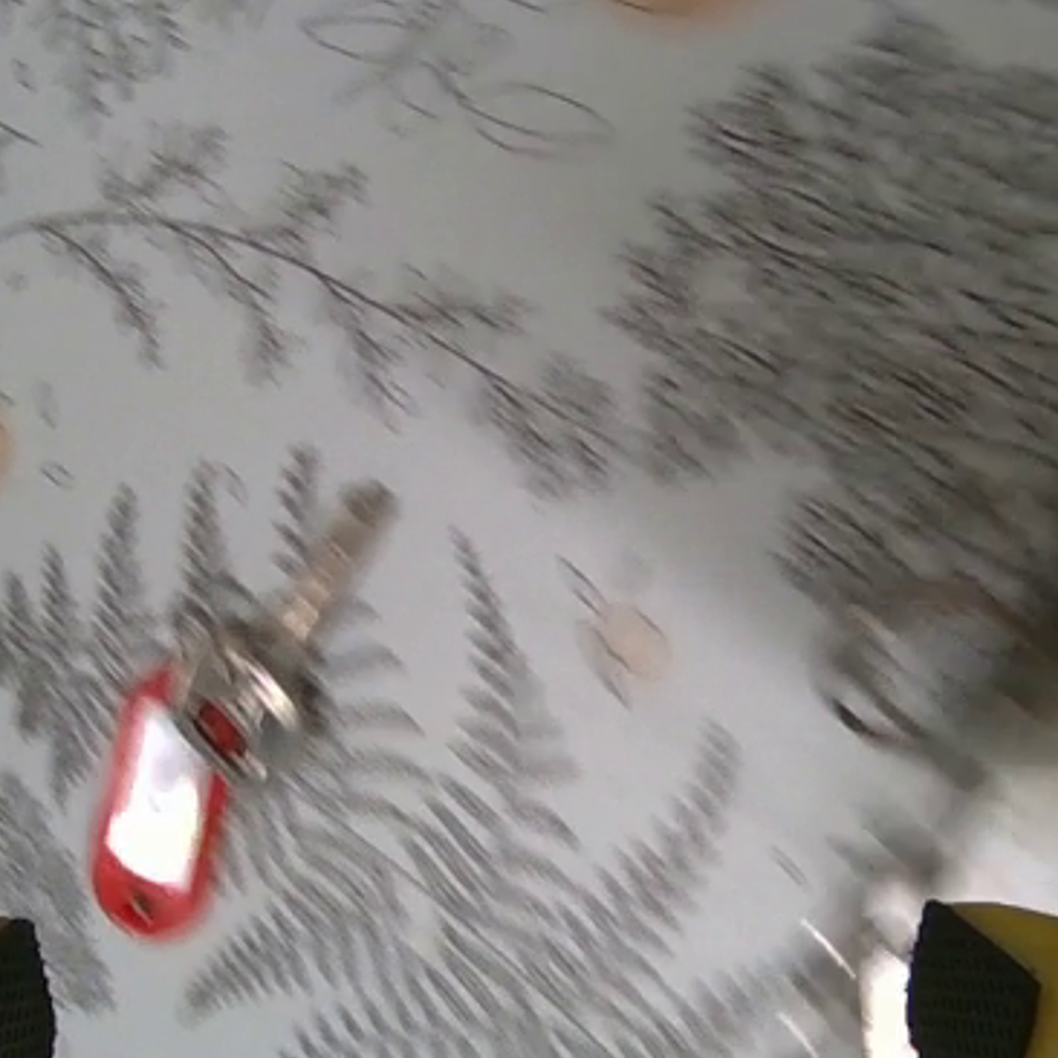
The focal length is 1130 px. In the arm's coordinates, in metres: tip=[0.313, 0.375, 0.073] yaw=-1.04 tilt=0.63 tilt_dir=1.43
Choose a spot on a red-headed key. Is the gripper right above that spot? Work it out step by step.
Red-headed key: pixel (215, 715)
Going straight down, the gripper lands at: (698, 784)
Gap right in the image ≈ -0.077 m
Gap up in the image ≈ 0.003 m
Image right, in the arm's axes = (cos(yaw), sin(yaw)) = (cos(-1.04), sin(-1.04)) = (0.506, -0.862)
Image up, in the arm's axes = (-sin(yaw), cos(yaw)) = (0.862, 0.506)
Move = gap right · image right + gap up · image up = -0.077 · (0.506, -0.862) + 0.003 · (0.862, 0.506) = (-0.036, 0.068) m
New position = tip + move = (0.313, 0.375) + (-0.036, 0.068) = (0.277, 0.443) m
Distance to move = √((-0.036)² + 0.068²) = 0.077 m
Lined up (within 0.02 m)? 0.077 ≥ 0.02, so no
